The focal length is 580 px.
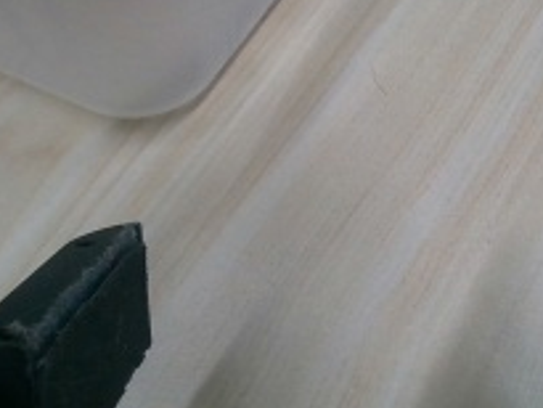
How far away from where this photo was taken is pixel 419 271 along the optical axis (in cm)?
13.2

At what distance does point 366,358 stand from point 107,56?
0.280 feet

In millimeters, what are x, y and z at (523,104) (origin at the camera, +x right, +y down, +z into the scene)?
(70, -28, 155)

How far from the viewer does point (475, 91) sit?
0.519 ft

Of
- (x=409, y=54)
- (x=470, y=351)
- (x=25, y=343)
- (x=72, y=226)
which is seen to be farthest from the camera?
(x=409, y=54)

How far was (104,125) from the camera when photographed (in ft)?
0.523

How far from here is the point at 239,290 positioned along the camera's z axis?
0.435 ft

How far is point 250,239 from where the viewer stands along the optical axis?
139 mm

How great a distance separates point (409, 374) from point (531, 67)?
9.8 cm

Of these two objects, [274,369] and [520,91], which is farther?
[520,91]

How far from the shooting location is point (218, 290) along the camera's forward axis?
13.3 centimetres

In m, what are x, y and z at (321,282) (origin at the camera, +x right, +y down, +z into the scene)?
(0.012, 0.018, 0.132)

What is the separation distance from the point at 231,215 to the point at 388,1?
88 mm

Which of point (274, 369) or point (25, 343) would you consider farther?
point (274, 369)

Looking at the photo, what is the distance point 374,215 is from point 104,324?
7.9 centimetres

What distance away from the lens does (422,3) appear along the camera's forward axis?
6.96 inches

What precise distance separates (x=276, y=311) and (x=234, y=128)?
0.053 metres

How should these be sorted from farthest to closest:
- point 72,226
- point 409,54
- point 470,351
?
1. point 409,54
2. point 72,226
3. point 470,351

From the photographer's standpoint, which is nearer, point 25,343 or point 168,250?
point 25,343

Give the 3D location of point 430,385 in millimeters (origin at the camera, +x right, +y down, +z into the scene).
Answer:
(34, 39, 119)

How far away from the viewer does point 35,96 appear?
0.543 feet

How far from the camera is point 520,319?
0.124m

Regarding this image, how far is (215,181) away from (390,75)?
0.193 feet
